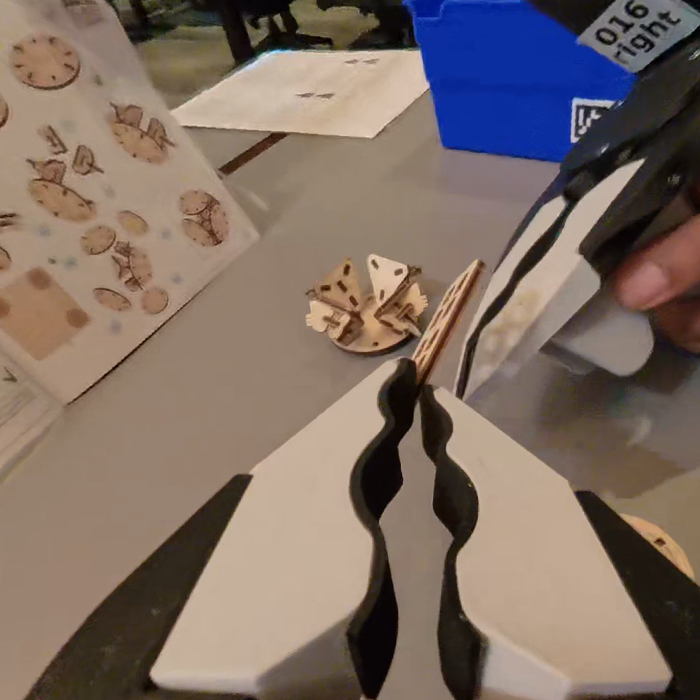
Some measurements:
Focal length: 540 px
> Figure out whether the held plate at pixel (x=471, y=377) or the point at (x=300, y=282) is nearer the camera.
Pretty sure it's the held plate at pixel (x=471, y=377).
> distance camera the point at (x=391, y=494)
Around 9.8 cm.
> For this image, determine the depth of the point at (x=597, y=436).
Its depth is about 22.6 cm.
